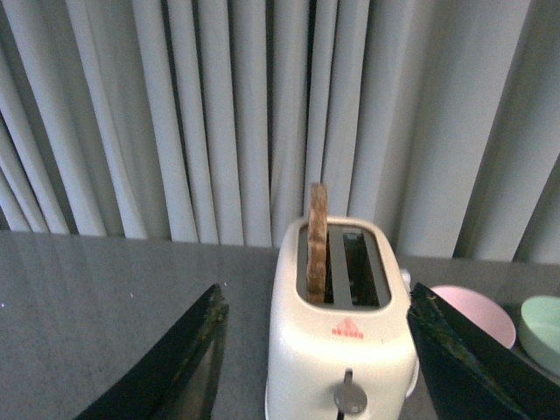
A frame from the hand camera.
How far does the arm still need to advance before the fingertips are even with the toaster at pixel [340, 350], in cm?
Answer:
10.2 centimetres
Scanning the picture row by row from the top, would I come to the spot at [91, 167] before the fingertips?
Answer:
yes
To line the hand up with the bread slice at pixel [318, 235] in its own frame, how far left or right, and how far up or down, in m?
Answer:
right 0.027 metres, down 0.106 metres
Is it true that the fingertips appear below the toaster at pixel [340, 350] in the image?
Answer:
no
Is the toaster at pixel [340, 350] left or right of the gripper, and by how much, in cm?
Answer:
right 3.8 centimetres
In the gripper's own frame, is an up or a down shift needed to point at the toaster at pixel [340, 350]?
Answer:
down
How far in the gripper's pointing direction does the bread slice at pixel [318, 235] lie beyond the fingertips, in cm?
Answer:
18.9 centimetres
